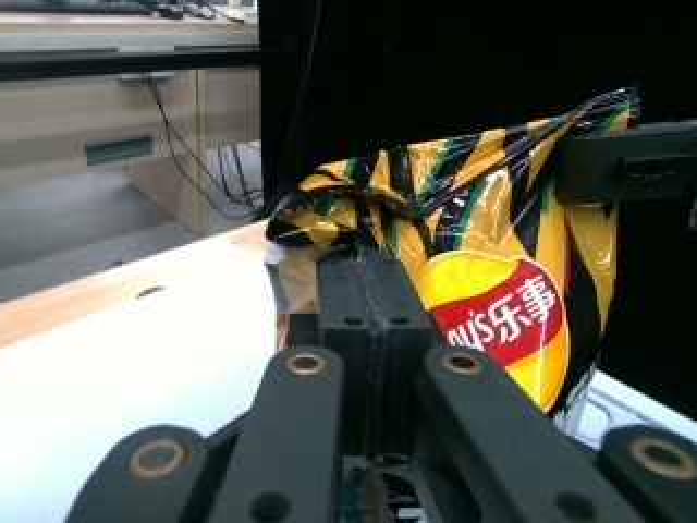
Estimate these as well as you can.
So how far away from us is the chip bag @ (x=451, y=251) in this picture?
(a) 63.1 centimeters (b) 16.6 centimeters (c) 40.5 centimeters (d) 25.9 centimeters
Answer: b
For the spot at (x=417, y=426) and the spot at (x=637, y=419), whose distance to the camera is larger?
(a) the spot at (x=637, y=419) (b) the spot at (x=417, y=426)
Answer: a
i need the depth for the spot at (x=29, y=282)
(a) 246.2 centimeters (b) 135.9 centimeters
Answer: b
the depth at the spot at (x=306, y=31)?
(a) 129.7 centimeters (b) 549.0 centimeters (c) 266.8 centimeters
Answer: a
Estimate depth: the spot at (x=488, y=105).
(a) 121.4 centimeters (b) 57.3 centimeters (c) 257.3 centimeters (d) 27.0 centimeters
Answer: a
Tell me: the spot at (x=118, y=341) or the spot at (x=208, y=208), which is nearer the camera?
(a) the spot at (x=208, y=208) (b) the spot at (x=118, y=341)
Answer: b
